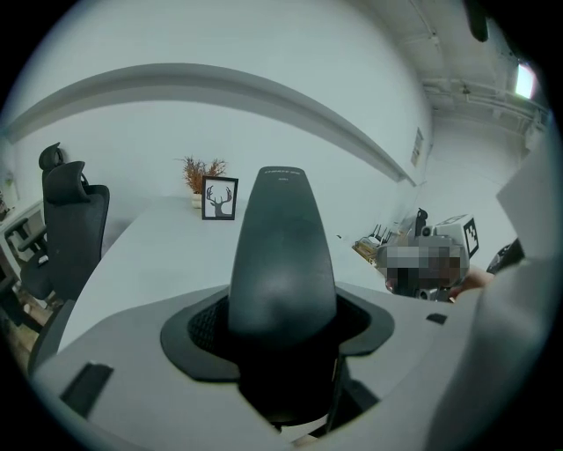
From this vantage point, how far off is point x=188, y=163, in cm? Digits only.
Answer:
51.4
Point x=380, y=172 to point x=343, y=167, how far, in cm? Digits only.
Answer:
67.2
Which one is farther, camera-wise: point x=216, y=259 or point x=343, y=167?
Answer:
point x=343, y=167
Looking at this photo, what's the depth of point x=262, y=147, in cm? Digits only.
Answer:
72.8
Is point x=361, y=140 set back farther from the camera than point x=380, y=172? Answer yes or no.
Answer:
No
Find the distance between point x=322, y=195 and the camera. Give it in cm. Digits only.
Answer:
109.7
